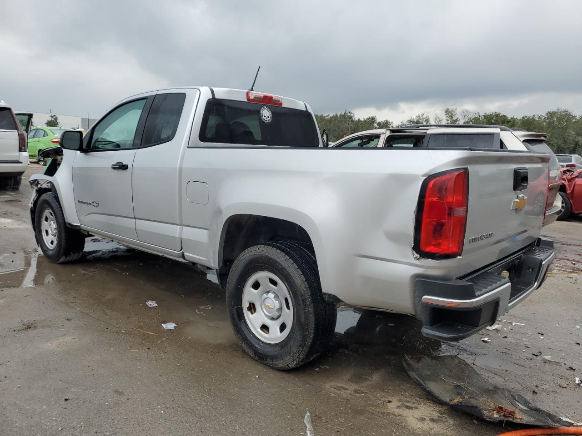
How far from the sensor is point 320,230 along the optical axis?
8.85 feet

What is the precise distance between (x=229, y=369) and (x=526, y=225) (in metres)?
2.30

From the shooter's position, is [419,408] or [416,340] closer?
[419,408]

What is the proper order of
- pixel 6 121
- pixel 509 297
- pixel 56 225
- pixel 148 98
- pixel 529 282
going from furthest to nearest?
pixel 6 121, pixel 56 225, pixel 148 98, pixel 529 282, pixel 509 297

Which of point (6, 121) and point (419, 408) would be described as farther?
point (6, 121)

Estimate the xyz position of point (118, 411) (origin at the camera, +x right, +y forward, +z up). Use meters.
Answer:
(-0.99, 2.60, -1.11)

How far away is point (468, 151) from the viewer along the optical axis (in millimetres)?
2350

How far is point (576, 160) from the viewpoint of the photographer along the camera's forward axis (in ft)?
52.6

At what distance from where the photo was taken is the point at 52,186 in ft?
17.6

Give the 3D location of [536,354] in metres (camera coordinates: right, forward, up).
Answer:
(1.96, 3.60, -1.09)

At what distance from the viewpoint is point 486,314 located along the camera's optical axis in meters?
2.44

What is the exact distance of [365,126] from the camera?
144 feet

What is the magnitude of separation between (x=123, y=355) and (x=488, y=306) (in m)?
2.48

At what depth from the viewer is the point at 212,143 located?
3863 millimetres

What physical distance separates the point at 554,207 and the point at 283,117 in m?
3.07

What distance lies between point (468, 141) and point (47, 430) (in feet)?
23.0

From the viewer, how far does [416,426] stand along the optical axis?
257cm

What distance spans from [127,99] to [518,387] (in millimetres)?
4258

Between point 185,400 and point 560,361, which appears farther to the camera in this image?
point 560,361

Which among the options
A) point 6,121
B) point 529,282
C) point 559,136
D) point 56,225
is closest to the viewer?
point 529,282

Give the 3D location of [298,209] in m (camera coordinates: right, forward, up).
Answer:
(0.05, 2.79, 0.05)

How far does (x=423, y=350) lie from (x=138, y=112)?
11.1ft

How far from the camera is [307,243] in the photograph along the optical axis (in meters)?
3.11
